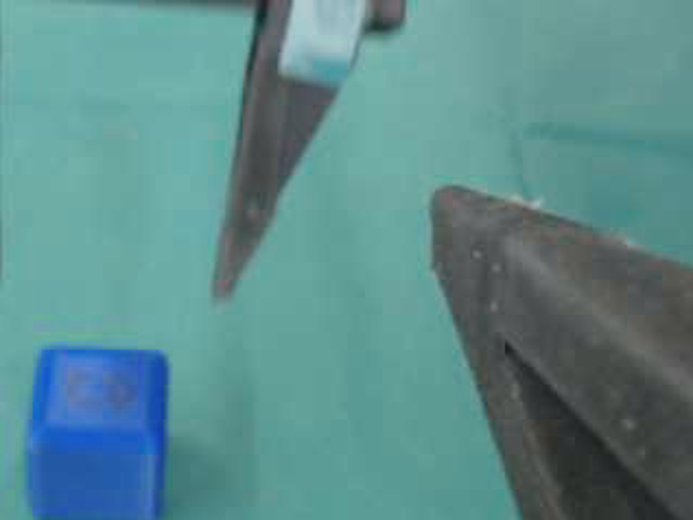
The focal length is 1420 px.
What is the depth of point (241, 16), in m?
0.63
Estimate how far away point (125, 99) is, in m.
0.58
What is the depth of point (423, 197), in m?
0.55
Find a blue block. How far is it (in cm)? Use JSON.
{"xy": [99, 400], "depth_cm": 40.6}
